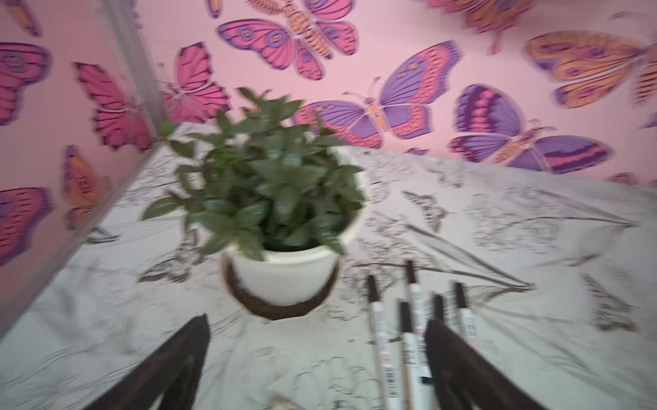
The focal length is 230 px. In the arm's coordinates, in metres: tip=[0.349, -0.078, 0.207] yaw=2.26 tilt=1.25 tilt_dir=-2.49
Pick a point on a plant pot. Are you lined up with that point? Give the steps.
Plant pot: pixel (286, 279)
Spot straight below the gripper: (292, 400)
Error right in the picture ≈ -0.014 m
Error up in the picture ≈ 0.076 m
Picture right, in the arm's axes = (cos(yaw), sin(yaw)) = (cos(2.26), sin(2.26)) = (-0.636, 0.772)
Picture up, in the arm's axes = (-sin(yaw), cos(yaw)) = (-0.772, -0.636)
Move = error right × picture right + error up × picture up = -0.014 × (-0.636, 0.772) + 0.076 × (-0.772, -0.636) = (-0.050, -0.059) m
Goal = tip + move = (0.349, -0.078) + (-0.050, -0.059) = (0.299, -0.137) m
Distance to move = √((-0.050)² + (-0.059)²) = 0.077 m
Lined up (within 0.02 m)? 0.077 ≥ 0.02, so no
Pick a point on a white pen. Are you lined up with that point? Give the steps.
White pen: pixel (391, 380)
Spot straight below the gripper: (292, 400)
Error right in the picture ≈ 0.106 m
Error up in the picture ≈ 0.015 m
Picture right, in the arm's axes = (cos(yaw), sin(yaw)) = (cos(2.26), sin(2.26)) = (-0.636, 0.772)
Picture up, in the arm's axes = (-sin(yaw), cos(yaw)) = (-0.772, -0.636)
Move = error right × picture right + error up × picture up = 0.106 × (-0.636, 0.772) + 0.015 × (-0.772, -0.636) = (-0.079, 0.072) m
Goal = tip + move = (0.349, -0.078) + (-0.079, 0.072) = (0.270, -0.006) m
Distance to move = √((-0.079)² + 0.072²) = 0.107 m
Lined up (within 0.02 m)? 0.107 ≥ 0.02, so no
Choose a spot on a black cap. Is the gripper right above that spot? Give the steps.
Black cap: pixel (404, 309)
Spot straight below the gripper: (292, 400)
Error right in the picture ≈ 0.139 m
Error up in the picture ≈ 0.084 m
Picture right, in the arm's axes = (cos(yaw), sin(yaw)) = (cos(2.26), sin(2.26)) = (-0.636, 0.772)
Picture up, in the arm's axes = (-sin(yaw), cos(yaw)) = (-0.772, -0.636)
Move = error right × picture right + error up × picture up = 0.139 × (-0.636, 0.772) + 0.084 × (-0.772, -0.636) = (-0.153, 0.054) m
Goal = tip + move = (0.349, -0.078) + (-0.153, 0.054) = (0.196, -0.024) m
Distance to move = √((-0.153)² + 0.054²) = 0.162 m
Lined up (within 0.02 m)? 0.162 ≥ 0.02, so no
